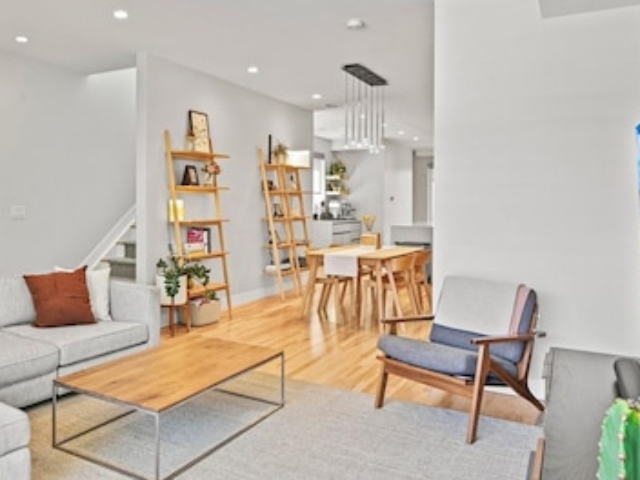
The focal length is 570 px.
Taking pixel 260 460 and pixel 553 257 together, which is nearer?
pixel 260 460

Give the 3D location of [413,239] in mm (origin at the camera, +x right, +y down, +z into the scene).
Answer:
(1484, -27, 9917)

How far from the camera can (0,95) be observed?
508 cm

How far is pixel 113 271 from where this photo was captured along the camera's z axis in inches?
244

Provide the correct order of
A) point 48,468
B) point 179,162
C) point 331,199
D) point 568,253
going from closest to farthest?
point 48,468 < point 568,253 < point 179,162 < point 331,199

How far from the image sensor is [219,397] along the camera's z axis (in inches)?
144

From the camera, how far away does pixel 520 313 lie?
3.58 meters

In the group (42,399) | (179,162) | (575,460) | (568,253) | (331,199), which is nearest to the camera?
(575,460)

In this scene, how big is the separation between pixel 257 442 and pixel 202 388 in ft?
1.56

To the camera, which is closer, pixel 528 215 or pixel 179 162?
pixel 528 215

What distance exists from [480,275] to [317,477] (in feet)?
6.45

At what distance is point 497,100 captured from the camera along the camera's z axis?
13.2 feet

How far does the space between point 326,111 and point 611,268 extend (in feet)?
19.8

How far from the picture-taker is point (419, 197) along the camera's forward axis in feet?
50.8

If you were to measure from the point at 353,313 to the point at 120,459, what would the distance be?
4.18 metres

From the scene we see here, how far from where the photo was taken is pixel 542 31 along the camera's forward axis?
389cm

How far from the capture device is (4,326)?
138 inches

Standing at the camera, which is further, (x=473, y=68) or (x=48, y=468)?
(x=473, y=68)

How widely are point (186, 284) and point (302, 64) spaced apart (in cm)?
257

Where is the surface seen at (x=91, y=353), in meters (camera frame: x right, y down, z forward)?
(-1.45, 0.73, 3.46)

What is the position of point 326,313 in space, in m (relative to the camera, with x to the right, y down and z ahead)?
(0.04, 0.82, 6.55)

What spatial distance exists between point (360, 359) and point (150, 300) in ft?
5.94

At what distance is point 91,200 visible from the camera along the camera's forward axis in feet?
20.6
